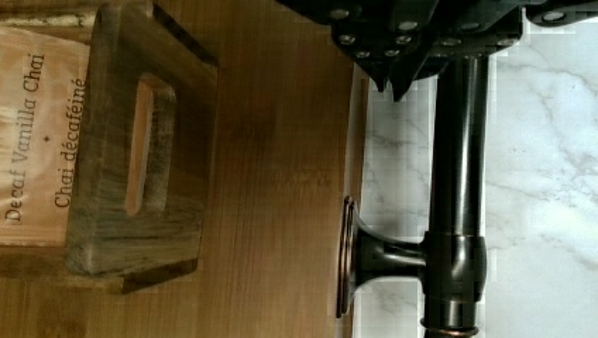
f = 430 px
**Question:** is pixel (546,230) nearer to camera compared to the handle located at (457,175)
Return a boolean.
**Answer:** False

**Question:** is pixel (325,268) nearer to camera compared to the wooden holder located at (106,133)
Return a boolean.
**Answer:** False

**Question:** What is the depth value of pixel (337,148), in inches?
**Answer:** Approximately 6 in.

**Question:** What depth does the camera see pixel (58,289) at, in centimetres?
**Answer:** Approximately 16 cm.

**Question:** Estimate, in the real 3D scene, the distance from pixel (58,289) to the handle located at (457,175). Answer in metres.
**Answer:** Approximately 0.17 m.

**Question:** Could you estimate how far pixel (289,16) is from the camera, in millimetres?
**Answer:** Approximately 163 mm.

